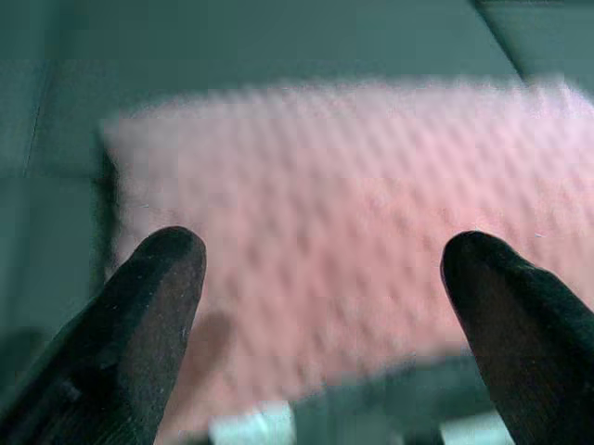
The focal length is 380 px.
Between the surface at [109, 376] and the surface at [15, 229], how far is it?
31.6 cm
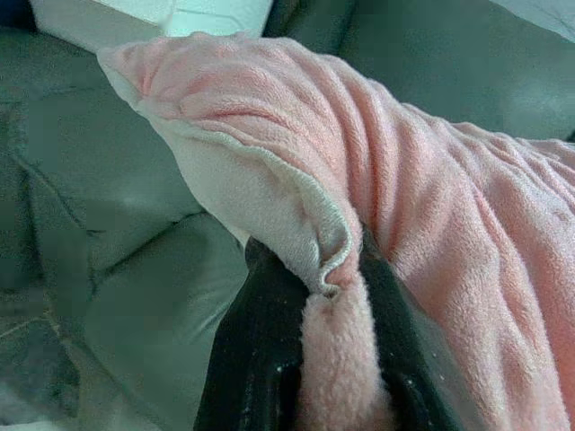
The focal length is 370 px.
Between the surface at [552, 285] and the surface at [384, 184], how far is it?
4.8 cm
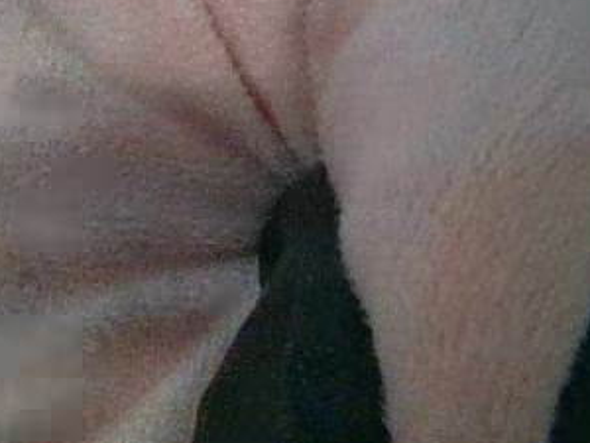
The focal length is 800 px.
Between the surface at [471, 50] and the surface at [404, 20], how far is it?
1.1 cm
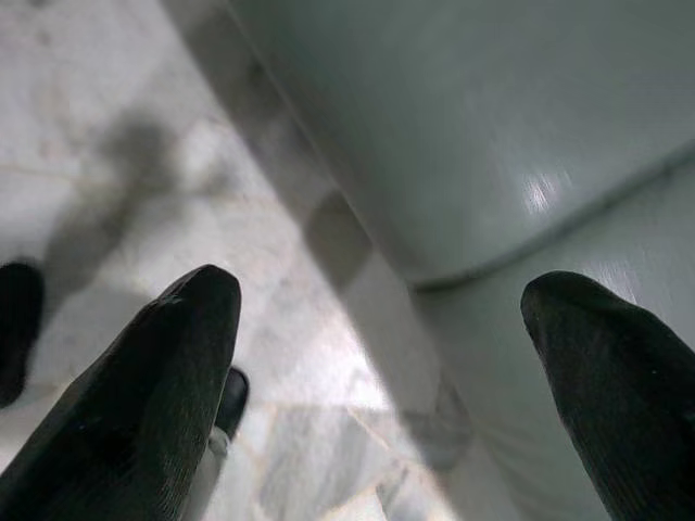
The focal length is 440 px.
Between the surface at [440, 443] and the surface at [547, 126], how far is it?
57.0 cm
